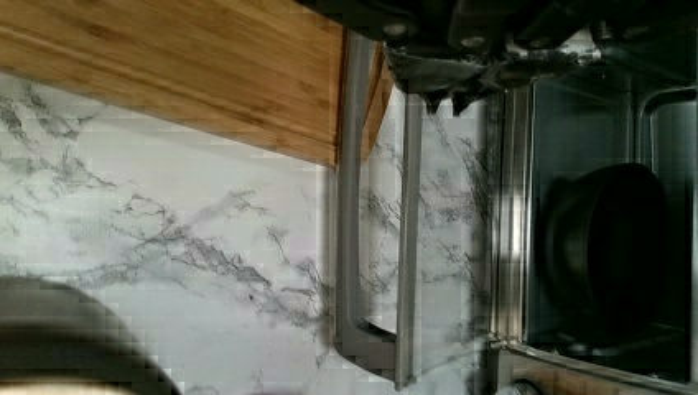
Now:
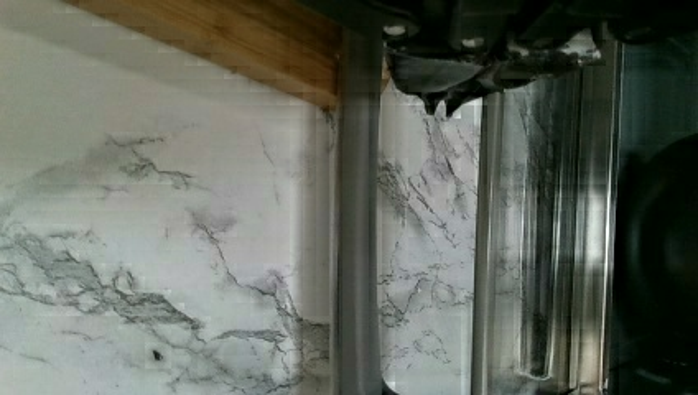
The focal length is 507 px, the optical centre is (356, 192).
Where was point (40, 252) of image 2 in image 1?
[201, 246]
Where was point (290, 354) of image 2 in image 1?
[317, 303]
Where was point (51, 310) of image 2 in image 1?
[206, 272]
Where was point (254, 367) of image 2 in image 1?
[298, 308]
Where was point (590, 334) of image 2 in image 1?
[514, 304]
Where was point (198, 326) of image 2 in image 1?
[270, 284]
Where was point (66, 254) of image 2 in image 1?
[212, 247]
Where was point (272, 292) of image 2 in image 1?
[307, 269]
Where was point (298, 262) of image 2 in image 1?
[322, 253]
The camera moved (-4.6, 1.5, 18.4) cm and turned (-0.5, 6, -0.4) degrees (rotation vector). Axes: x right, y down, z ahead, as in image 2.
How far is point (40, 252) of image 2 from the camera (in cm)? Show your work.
Same point in image 1: (201, 246)
Lens distortion: small
With the camera's turn undone = (201, 246) rotated by (0.5, -6, 0.4) degrees = (141, 242)
Disparity in x = 141 - 40 = 101 px
Pixels from centre = 141 - 356 = -215 px
Depth = (focal length * move right - pixels from centre * move ahead) / disparity = (507 * (-4.6) - (-215) * 18.4) / 101 = (-2332.2 - (-3956)) / 101 = 1623.8 / 101 = 16.1 cm
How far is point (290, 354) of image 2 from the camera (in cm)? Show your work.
Same point in image 1: (317, 303)
Lens distortion: small
With the camera's turn undone = (317, 303) rotated by (0.5, -6, 0.4) degrees = (262, 299)
Disparity in y = 299 - 354 = -55 px
Pixels from centre = 299 - 192 = 107 px
Depth = (focal length * move down - pixels from centre * move ahead) / disparity = (507 * 1.5 - 107 * 18.4) / (-55) = (760.5 - 1968.8) / (-55) = -1208.3 / (-55) = 22.0 cm
